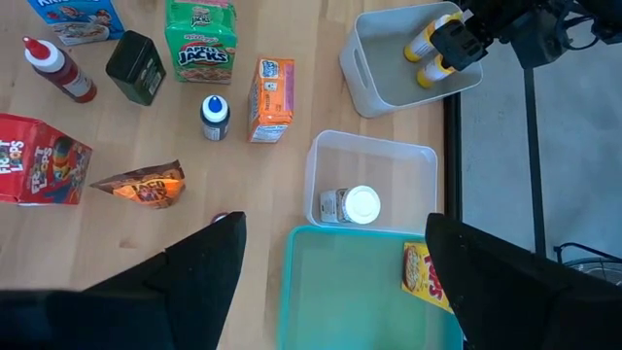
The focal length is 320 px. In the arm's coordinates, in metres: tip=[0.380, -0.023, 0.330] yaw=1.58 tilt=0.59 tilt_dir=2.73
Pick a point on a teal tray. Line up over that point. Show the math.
Teal tray: pixel (348, 310)
Spot straight below the gripper: (251, 227)
Offset right in the picture: about 0.144 m
Offset up in the picture: about -0.119 m
Picture right, in the arm's axes = (cos(yaw), sin(yaw)) = (cos(1.58), sin(1.58)) = (-0.009, 1.000)
Picture up, in the arm's axes = (-sin(yaw), cos(yaw)) = (-1.000, -0.009)
Move = offset right * picture right + offset up * picture up = 0.144 * (-0.009, 1.000) + (-0.119) * (-1.000, -0.009) = (0.118, 0.145) m
Target = tip + move = (0.380, -0.023) + (0.118, 0.145) = (0.498, 0.122) m
Length of the move = sqrt(0.118^2 + 0.145^2) = 0.187 m
Lined up before moving (within 0.02 m)? 0.187 >= 0.02, so no
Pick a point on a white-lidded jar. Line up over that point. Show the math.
White-lidded jar: pixel (348, 204)
Spot straight below the gripper: (251, 227)
Offset right in the picture: about 0.100 m
Offset up in the picture: about 0.026 m
Picture right, in the arm's axes = (cos(yaw), sin(yaw)) = (cos(1.58), sin(1.58)) = (-0.009, 1.000)
Picture up, in the arm's axes = (-sin(yaw), cos(yaw)) = (-1.000, -0.009)
Move = offset right * picture right + offset up * picture up = 0.100 * (-0.009, 1.000) + 0.026 * (-1.000, -0.009) = (-0.027, 0.100) m
Target = tip + move = (0.380, -0.023) + (-0.027, 0.100) = (0.353, 0.077) m
Length of the move = sqrt((-0.027)^2 + 0.100^2) = 0.104 m
Lined up before moving (within 0.02 m)? 0.104 >= 0.02, so no
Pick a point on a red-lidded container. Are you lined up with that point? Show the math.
Red-lidded container: pixel (54, 66)
Spot straight below the gripper: (251, 227)
Offset right in the picture: about -0.211 m
Offset up in the picture: about 0.159 m
Picture right, in the arm's axes = (cos(yaw), sin(yaw)) = (cos(1.58), sin(1.58)) = (-0.009, 1.000)
Picture up, in the arm's axes = (-sin(yaw), cos(yaw)) = (-1.000, -0.009)
Move = offset right * picture right + offset up * picture up = -0.211 * (-0.009, 1.000) + 0.159 * (-1.000, -0.009) = (-0.157, -0.212) m
Target = tip + move = (0.380, -0.023) + (-0.157, -0.212) = (0.223, -0.235) m
Length of the move = sqrt((-0.157)^2 + (-0.212)^2) = 0.264 m
Lined up (within 0.02 m)? 0.264 >= 0.02, so no
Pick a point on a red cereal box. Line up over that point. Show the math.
Red cereal box: pixel (44, 157)
Spot straight below the gripper: (251, 227)
Offset right in the picture: about -0.205 m
Offset up in the picture: about 0.065 m
Picture right, in the arm's axes = (cos(yaw), sin(yaw)) = (cos(1.58), sin(1.58)) = (-0.009, 1.000)
Picture up, in the arm's axes = (-sin(yaw), cos(yaw)) = (-1.000, -0.009)
Move = offset right * picture right + offset up * picture up = -0.205 * (-0.009, 1.000) + 0.065 * (-1.000, -0.009) = (-0.063, -0.206) m
Target = tip + move = (0.380, -0.023) + (-0.063, -0.206) = (0.317, -0.229) m
Length of the move = sqrt((-0.063)^2 + (-0.206)^2) = 0.215 m
Lined up before moving (within 0.02 m)? 0.215 >= 0.02, so no
